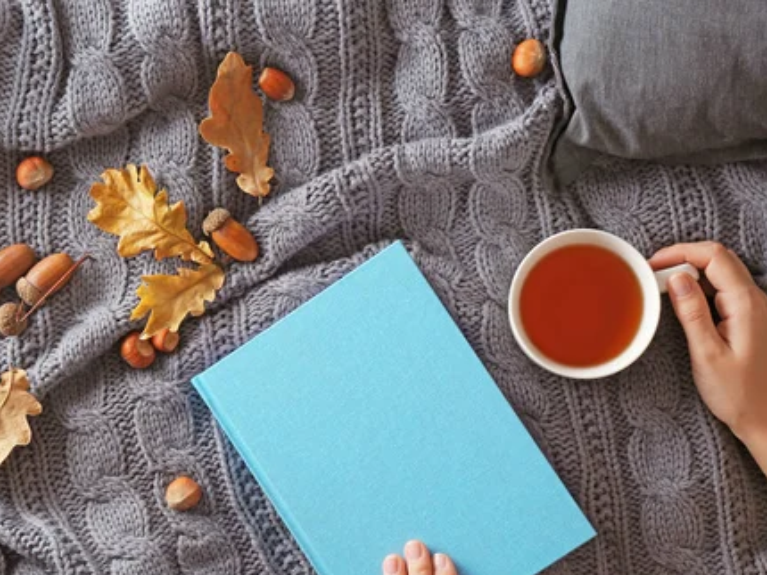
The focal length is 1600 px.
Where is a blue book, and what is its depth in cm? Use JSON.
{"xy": [389, 440], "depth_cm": 96.9}
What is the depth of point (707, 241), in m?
0.988
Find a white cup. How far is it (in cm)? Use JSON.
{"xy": [646, 291], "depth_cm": 97.4}
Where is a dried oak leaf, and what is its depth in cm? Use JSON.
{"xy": [239, 125], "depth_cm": 99.5}
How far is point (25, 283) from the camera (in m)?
0.986
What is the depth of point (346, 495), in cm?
96.6
